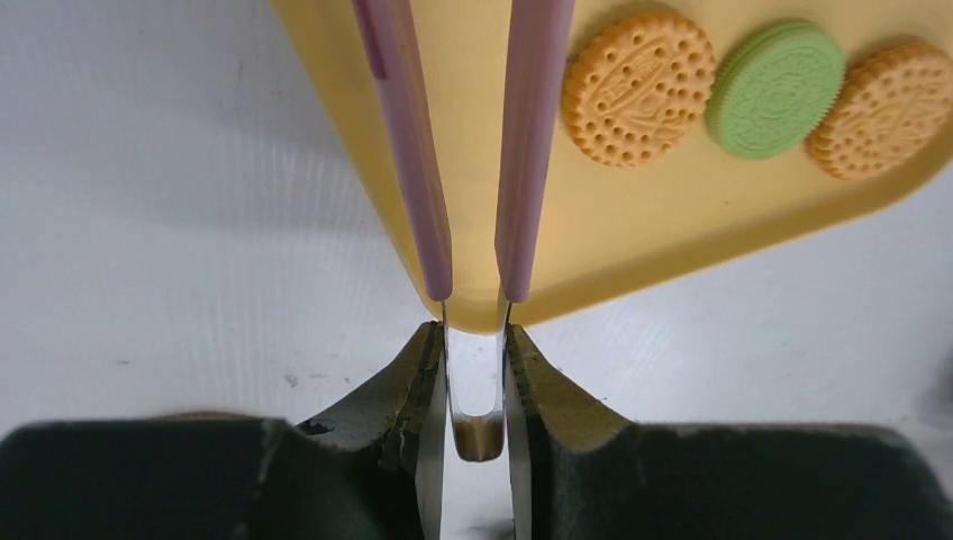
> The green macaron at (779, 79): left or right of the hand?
right
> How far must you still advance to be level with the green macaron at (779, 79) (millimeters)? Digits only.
70
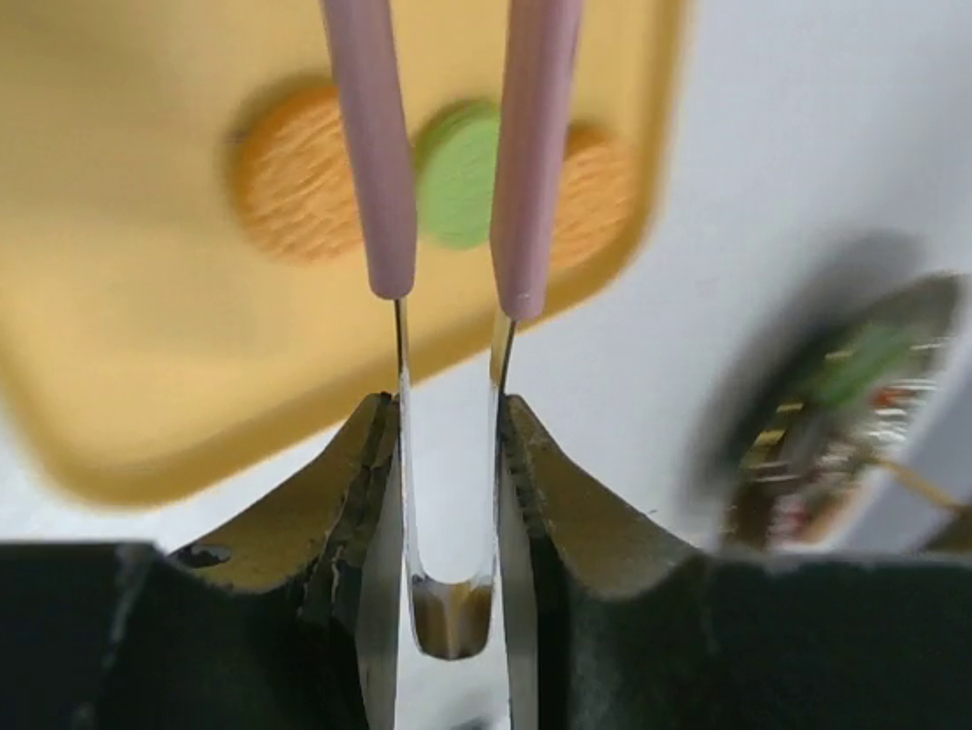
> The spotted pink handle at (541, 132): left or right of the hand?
right
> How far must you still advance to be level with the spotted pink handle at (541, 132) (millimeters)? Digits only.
16
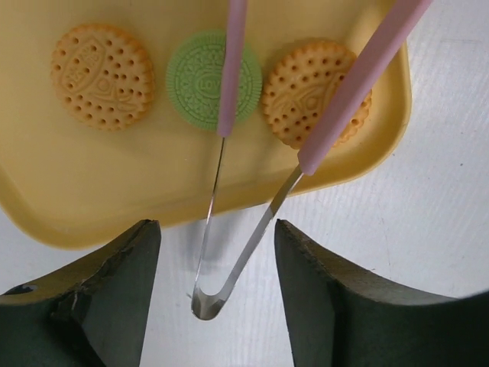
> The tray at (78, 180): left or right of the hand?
left
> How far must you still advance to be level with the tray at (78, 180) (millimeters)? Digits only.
43
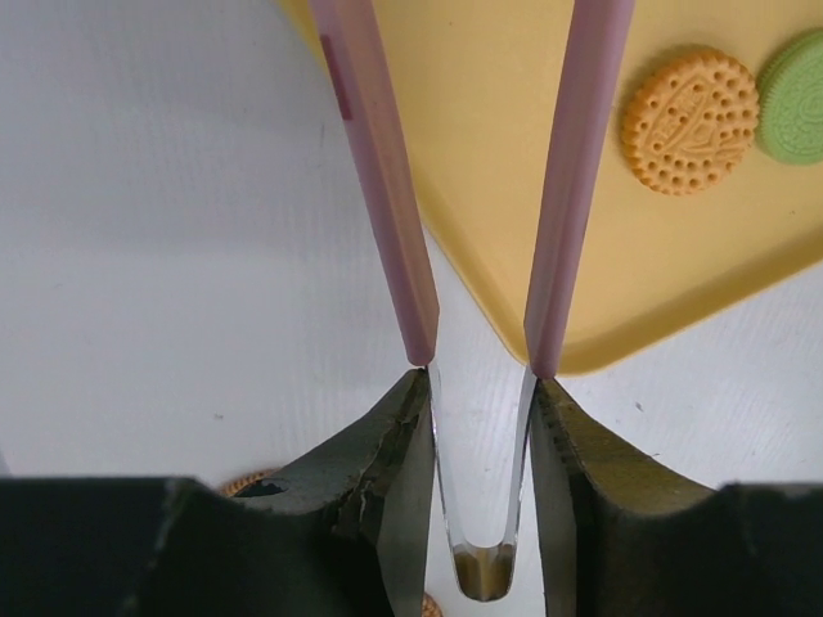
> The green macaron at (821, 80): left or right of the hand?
right
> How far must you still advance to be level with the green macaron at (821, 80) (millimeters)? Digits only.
103
